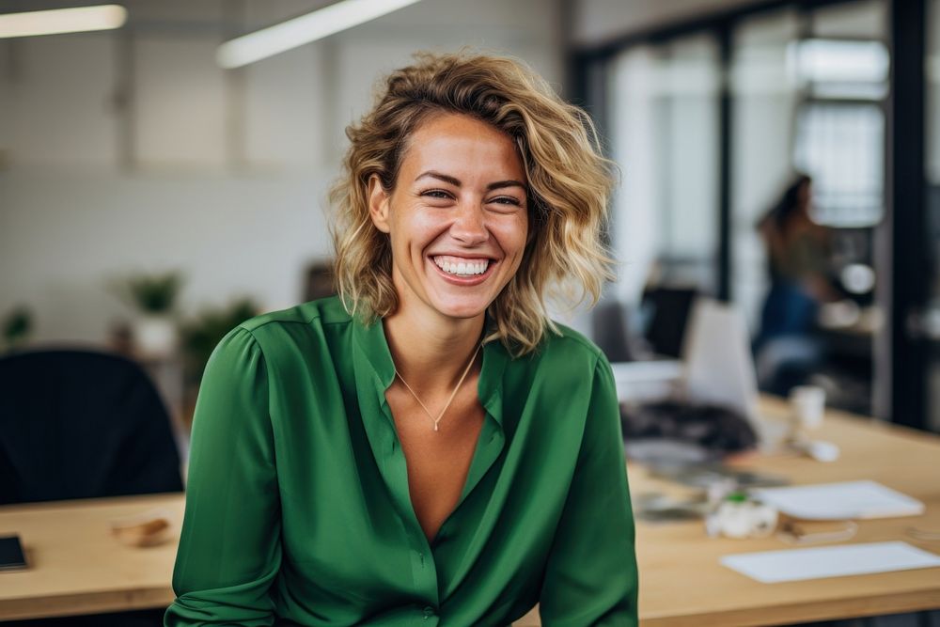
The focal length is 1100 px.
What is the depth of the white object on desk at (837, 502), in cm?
226.0
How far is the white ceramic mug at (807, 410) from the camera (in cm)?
317.0
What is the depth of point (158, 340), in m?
6.535
